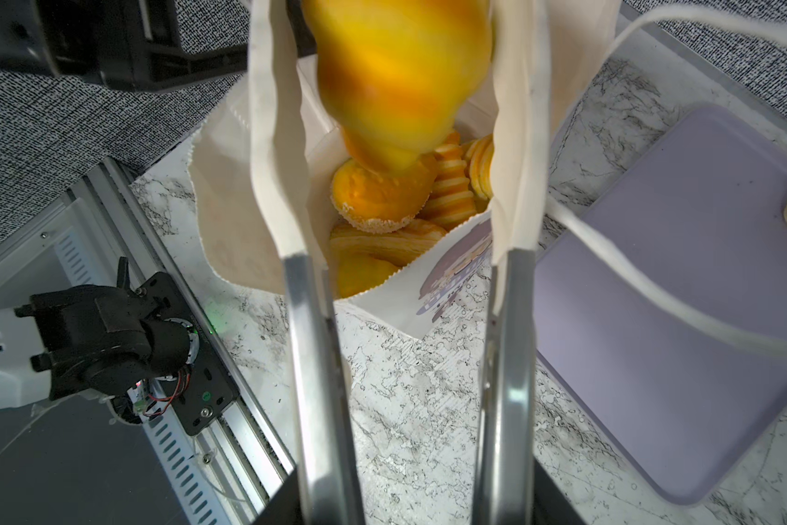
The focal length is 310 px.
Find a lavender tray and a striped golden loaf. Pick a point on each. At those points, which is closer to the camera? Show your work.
Lavender tray: at (677, 370), depth: about 34.0 cm
Striped golden loaf: at (397, 72), depth: about 8.9 cm
Depths: 8.9 < 34.0
Closer to the camera: striped golden loaf
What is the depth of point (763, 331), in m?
0.340
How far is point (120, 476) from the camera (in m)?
0.373
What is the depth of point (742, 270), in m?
0.355
